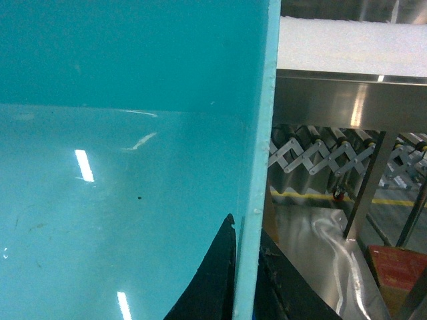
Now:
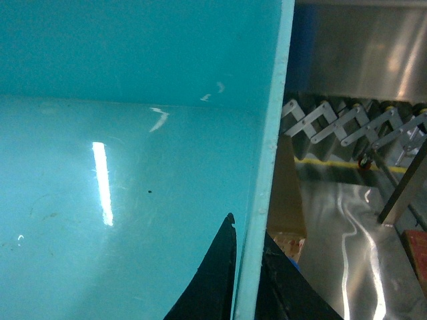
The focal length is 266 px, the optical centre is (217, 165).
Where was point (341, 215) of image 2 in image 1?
[315, 236]
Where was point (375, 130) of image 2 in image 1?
[336, 160]
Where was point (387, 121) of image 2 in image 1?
[344, 152]
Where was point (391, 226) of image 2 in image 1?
[354, 240]
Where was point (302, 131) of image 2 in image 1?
[276, 163]
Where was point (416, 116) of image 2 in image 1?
[366, 148]
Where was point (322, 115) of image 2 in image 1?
[291, 149]
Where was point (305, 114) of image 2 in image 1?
[278, 148]
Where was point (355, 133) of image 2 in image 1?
[320, 163]
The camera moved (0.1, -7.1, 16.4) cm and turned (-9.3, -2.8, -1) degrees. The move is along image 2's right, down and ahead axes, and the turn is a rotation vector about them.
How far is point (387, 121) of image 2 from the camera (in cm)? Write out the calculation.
In image 1: (344, 152)
Lens distortion: small
With the camera's turn undone = (344, 152) rotated by (9.3, 2.8, 1) degrees = (364, 110)
Shift in x = 364 - 387 = -23 px
Pixels from centre = 364 - 217 = 147 px
Depth = (focal length * move right - pixels from centre * move ahead) / shift = (266 * 0.1 - 147 * 16.4) / (-23) = (26.6 - 2410.8) / (-23) = -2384.2 / (-23) = 103.7 cm
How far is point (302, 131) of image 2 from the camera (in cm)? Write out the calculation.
In image 1: (276, 163)
Lens distortion: small
With the camera's turn undone = (276, 163) rotated by (9.3, 2.8, 1) degrees = (291, 120)
Shift in x = 291 - 302 = -11 px
Pixels from centre = 291 - 217 = 74 px
Depth = (focal length * move right - pixels from centre * move ahead) / shift = (266 * 0.1 - 74 * 16.4) / (-11) = (26.6 - 1213.6) / (-11) = -1187 / (-11) = 107.9 cm
